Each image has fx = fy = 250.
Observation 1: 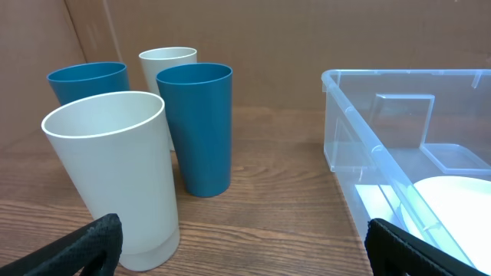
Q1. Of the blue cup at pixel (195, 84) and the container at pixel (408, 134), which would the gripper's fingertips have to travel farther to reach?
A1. The container.

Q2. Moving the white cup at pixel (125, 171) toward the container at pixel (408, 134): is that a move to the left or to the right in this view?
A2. Right.

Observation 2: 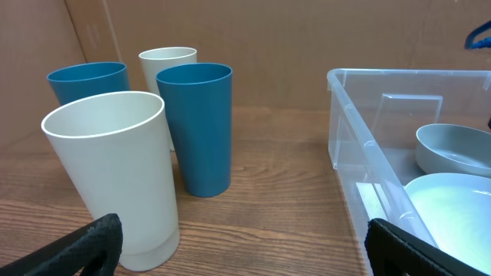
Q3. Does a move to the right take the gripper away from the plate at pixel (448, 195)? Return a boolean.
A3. False

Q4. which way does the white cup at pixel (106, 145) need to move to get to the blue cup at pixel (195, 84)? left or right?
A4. Right.

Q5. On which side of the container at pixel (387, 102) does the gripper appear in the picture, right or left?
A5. Left.

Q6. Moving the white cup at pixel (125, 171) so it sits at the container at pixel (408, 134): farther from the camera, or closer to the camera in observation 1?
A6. Farther.

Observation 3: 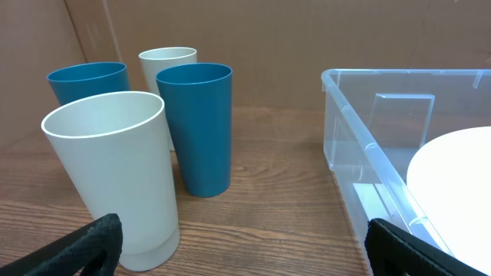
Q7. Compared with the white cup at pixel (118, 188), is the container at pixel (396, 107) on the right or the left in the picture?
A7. Right.

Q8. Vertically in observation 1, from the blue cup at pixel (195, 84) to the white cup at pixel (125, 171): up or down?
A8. Down.

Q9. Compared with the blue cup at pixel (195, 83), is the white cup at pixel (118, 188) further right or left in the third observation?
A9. Left.

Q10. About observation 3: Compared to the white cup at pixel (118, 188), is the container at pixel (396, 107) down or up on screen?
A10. Up.

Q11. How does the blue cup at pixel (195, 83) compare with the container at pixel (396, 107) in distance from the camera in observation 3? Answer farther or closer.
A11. Closer.

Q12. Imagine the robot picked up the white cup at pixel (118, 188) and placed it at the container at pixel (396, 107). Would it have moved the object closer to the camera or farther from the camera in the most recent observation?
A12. Farther.

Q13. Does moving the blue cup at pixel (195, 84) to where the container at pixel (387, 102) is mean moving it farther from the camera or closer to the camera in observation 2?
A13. Farther.

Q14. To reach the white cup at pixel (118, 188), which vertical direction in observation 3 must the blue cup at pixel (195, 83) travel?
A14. Down.

